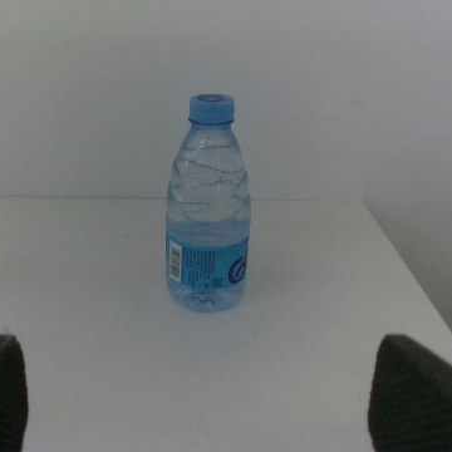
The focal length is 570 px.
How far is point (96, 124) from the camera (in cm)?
61.7
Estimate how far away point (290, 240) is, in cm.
56.4
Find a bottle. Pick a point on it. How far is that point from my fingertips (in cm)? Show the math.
Where the fingertips would meet: pixel (201, 376), depth ~ 11.9 cm
Bottle: pixel (207, 190), depth ~ 40.6 cm
Forward = object depth - fingertip depth = 40.6 - 11.9 = 28.7 cm
Right of the fingertips ~ 2.1 cm
Down from the fingertips ~ -5.6 cm
Distance = sqrt(forward**2 + right**2 + down**2) = sqrt(28.7**2 + 2.1**2 + (-5.6)**2) = 29.3 cm
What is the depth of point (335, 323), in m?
0.444
